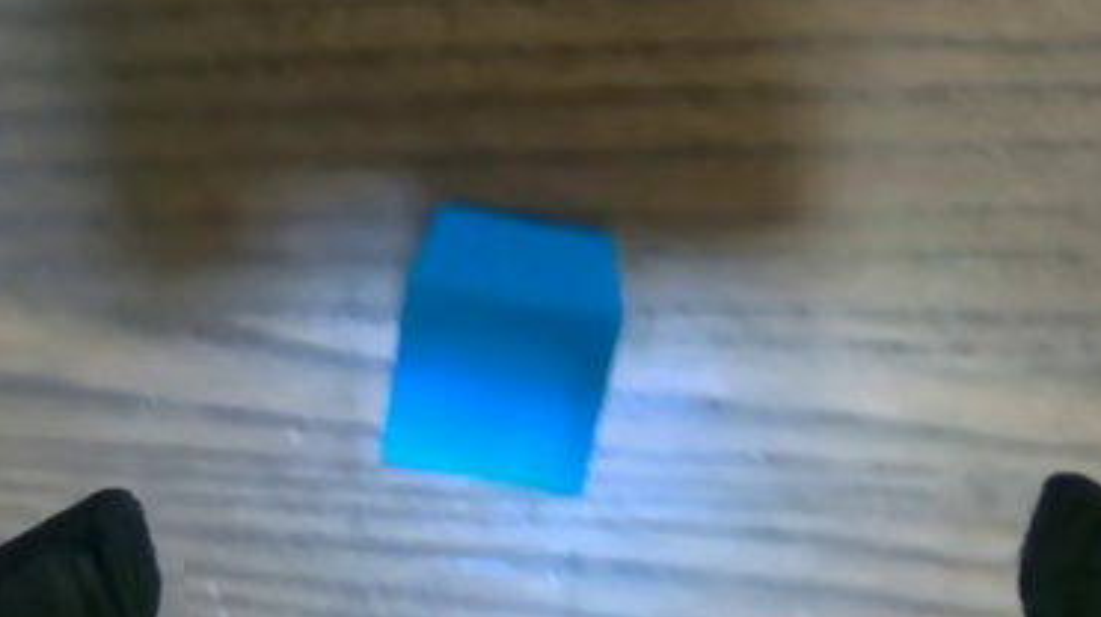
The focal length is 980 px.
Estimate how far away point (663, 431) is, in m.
0.149
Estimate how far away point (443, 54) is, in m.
0.130
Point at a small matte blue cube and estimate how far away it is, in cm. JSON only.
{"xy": [514, 292], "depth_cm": 11.4}
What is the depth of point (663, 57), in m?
0.130
